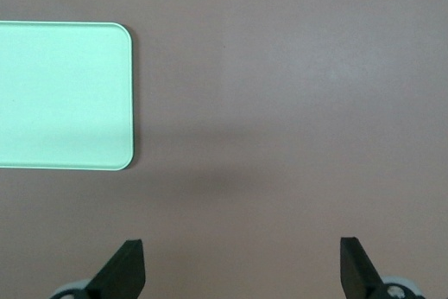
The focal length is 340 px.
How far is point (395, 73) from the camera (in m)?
0.587
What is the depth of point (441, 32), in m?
0.578
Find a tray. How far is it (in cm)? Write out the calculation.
Location: (59, 76)
Edges: (59, 22), (59, 168)
Apparent size = 168 − 22 = 146 px
Physical size ≈ 26.4 cm
Distance = focal length × physical size / apparent size = 340 × 26.4 / 146 = 61.5 cm
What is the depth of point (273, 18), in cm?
58.3
